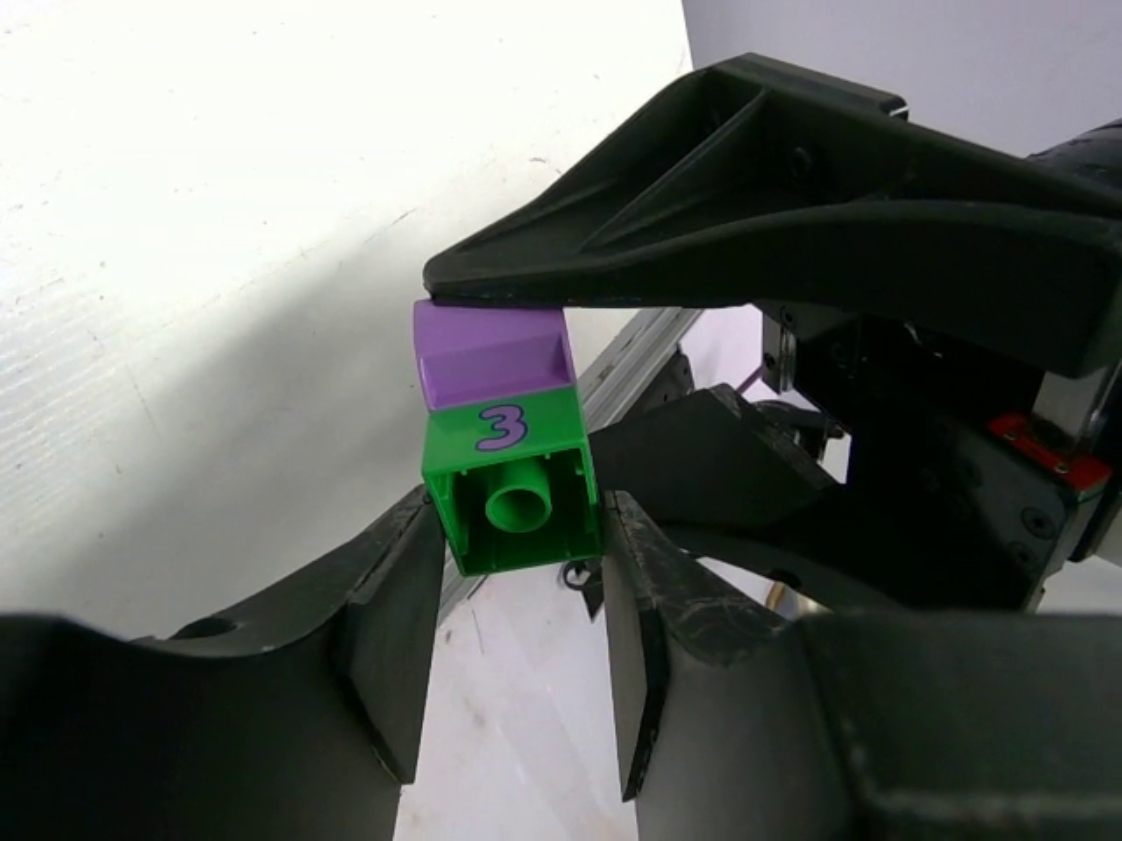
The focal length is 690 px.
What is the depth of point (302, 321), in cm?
29.8
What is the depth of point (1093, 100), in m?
0.495
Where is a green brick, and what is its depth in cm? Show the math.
Position in the image: (516, 507)
Edge pixels: (494, 400), (526, 567)
Size in the image = sqrt((526 - 494)^2 + (567 - 400)^2) = 170 px
True size: about 3.7 cm
Depth = focal length * true size / size in the image = 690 * 3.7 / 170 = 15.0 cm
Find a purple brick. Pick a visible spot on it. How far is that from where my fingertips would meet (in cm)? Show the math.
Where the fingertips would meet: pixel (523, 504), depth: about 14.9 cm
Purple brick: pixel (477, 354), depth: about 14.1 cm
Ahead = object depth - fingertip depth = 14.1 - 14.9 = -0.8 cm
Right of the fingertips: about -0.9 cm
Down from the fingertips: about -3.2 cm
Straight-line distance = sqrt(ahead^2 + right^2 + down^2) = sqrt((-0.8)^2 + (-0.9)^2 + (-3.2)^2) = 3.4 cm
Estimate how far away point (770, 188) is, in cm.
14.1
